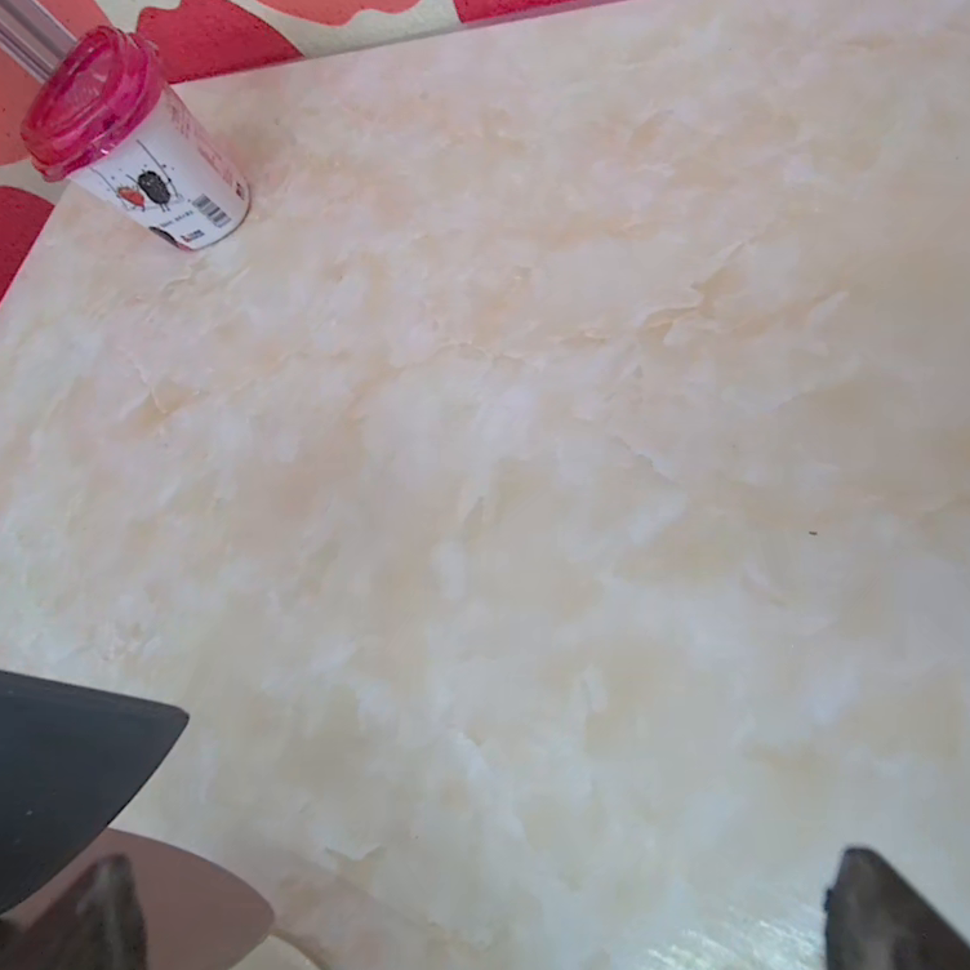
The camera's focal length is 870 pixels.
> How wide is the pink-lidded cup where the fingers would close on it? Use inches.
around 2.9 inches
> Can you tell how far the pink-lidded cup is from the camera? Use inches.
around 18.5 inches
